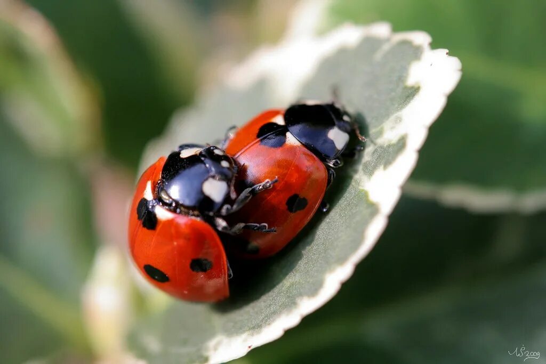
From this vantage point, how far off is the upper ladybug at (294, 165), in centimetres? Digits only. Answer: 3.3
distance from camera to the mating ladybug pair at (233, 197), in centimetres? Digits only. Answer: 3.3
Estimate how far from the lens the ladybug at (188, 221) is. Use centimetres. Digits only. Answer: 3.2
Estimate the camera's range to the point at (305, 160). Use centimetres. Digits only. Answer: 3.3
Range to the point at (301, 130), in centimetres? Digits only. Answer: 3.4
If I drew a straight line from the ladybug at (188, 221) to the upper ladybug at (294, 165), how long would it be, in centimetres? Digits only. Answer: 0.5
